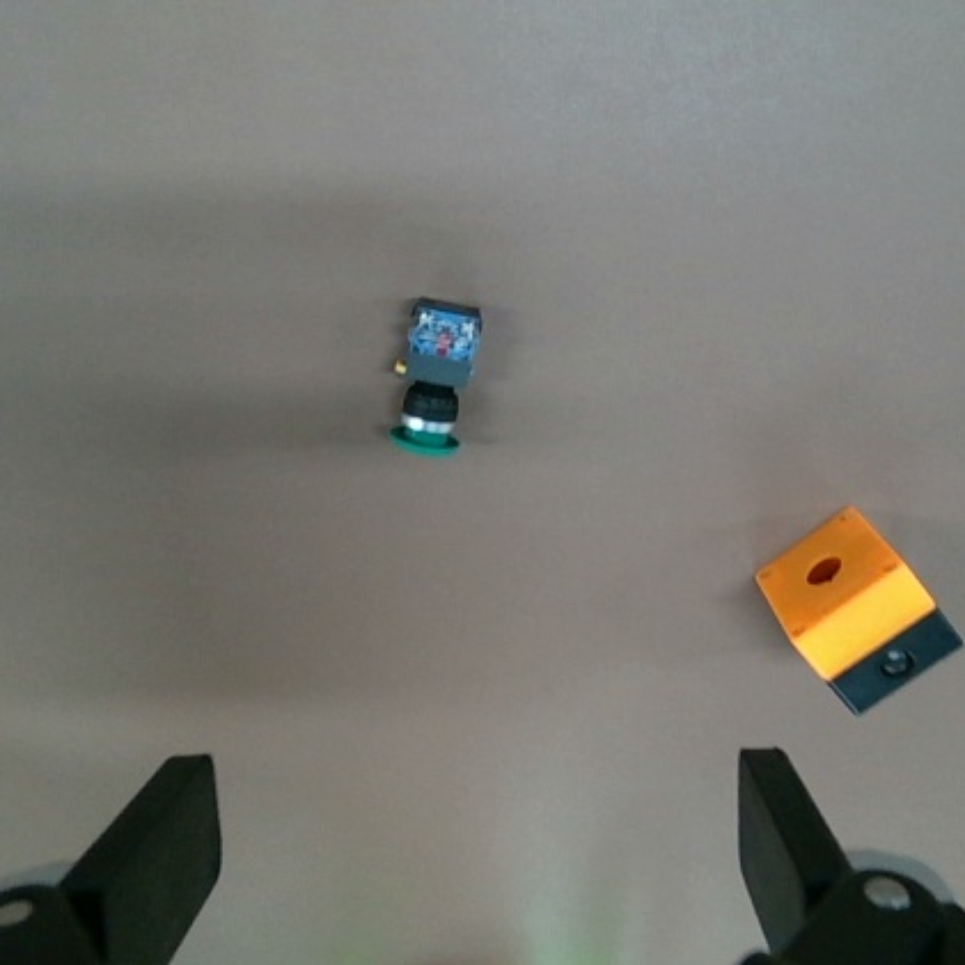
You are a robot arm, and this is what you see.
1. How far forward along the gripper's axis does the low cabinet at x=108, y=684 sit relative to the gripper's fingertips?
This photo doesn't show any low cabinet.
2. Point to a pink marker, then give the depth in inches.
I can't tell, because I don't see any pink marker.
3. Quick sanity check: is the button at x=436, y=370 closer than 6 in to the end effector tips?
no
